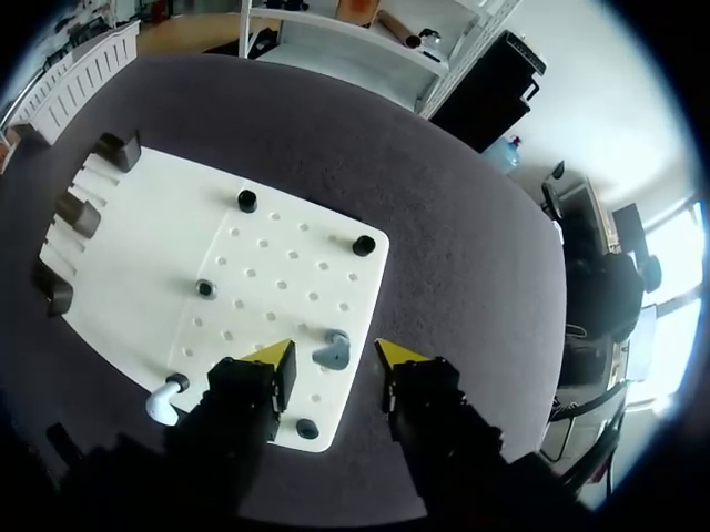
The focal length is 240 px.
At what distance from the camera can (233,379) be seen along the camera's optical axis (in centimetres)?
6.9

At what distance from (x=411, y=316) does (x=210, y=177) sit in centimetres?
17.6

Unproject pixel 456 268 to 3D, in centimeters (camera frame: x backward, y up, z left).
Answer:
(-18.7, -0.9, -10.0)

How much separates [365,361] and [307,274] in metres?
0.069

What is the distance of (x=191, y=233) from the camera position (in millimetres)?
127

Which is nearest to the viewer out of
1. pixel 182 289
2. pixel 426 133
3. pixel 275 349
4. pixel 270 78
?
pixel 275 349

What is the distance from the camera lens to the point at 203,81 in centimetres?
17.1

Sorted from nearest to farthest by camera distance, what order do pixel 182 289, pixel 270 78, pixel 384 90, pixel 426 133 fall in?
1. pixel 182 289
2. pixel 270 78
3. pixel 426 133
4. pixel 384 90

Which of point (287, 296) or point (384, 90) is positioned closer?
point (287, 296)

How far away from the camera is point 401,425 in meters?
0.065

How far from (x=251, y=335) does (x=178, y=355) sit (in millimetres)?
50

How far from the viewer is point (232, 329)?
0.121 meters

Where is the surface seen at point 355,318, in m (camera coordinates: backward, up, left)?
(-0.144, -0.038, -0.009)

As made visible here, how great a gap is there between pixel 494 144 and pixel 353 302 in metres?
1.576

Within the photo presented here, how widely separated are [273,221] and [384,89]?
5.050 ft

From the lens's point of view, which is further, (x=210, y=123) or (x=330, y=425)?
(x=210, y=123)

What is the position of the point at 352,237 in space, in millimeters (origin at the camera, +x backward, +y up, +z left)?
(-159, 14, -7)

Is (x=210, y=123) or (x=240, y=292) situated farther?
(x=210, y=123)

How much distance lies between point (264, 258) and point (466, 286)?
16.6 cm

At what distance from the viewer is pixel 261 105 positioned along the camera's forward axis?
0.179m

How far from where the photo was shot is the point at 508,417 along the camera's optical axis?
0.164 m

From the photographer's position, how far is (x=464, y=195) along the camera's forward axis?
21.9 cm

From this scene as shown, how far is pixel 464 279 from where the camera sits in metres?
0.187
